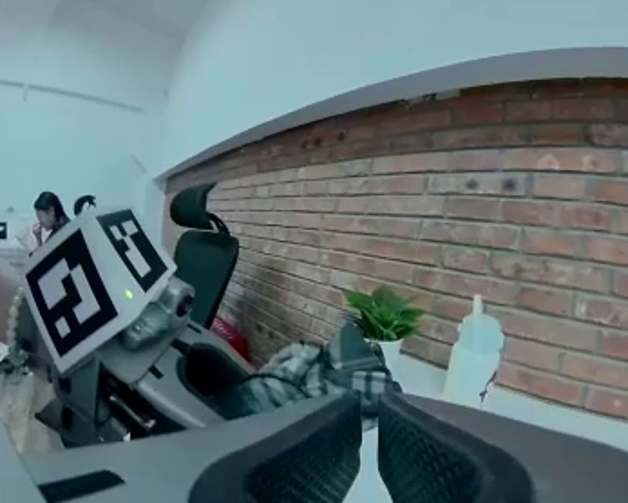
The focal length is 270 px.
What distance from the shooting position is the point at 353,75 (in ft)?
2.313

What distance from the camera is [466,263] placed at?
1.891 ft

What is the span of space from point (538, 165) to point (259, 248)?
114.6 cm

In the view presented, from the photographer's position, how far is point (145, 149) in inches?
114.60

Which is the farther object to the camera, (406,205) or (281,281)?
(281,281)

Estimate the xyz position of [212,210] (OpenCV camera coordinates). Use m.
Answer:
(-0.687, -0.272, 1.831)

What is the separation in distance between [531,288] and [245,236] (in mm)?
1282

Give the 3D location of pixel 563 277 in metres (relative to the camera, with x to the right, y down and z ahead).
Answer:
(0.500, 0.054, 0.411)

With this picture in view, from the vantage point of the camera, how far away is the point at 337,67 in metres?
0.760

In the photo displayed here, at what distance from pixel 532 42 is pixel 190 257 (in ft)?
4.422

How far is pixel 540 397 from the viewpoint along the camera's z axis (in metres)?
0.421

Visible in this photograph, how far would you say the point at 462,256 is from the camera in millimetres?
584

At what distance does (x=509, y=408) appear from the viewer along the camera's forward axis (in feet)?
1.366

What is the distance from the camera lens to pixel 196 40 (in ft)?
7.970

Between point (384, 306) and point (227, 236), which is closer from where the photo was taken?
point (384, 306)

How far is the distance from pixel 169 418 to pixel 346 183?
0.844 metres

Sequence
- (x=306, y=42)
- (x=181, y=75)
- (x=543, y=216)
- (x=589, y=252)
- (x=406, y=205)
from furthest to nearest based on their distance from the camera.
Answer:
(x=181, y=75) > (x=306, y=42) > (x=406, y=205) > (x=543, y=216) > (x=589, y=252)

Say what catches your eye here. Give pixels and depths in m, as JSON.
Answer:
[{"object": "umbrella", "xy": [301, 371], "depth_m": 0.175}]
